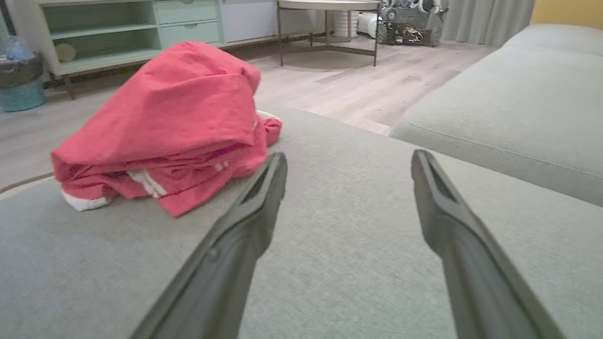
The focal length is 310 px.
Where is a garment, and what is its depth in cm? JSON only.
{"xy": [173, 126], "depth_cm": 29.7}
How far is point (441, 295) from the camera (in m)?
0.224
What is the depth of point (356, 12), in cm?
356.4
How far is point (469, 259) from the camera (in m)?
0.068
